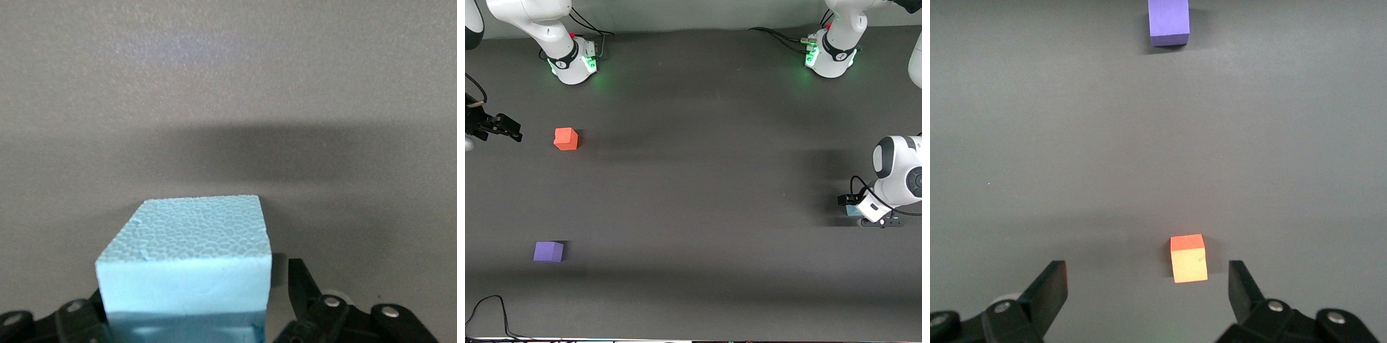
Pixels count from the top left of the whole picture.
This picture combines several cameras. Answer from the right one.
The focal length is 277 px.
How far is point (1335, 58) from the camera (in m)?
0.475
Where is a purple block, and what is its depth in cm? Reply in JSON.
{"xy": [1167, 22], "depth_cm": 42.2}
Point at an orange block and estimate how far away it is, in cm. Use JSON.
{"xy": [1188, 258], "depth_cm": 48.9}
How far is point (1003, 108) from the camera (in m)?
0.508
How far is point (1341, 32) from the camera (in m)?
0.467
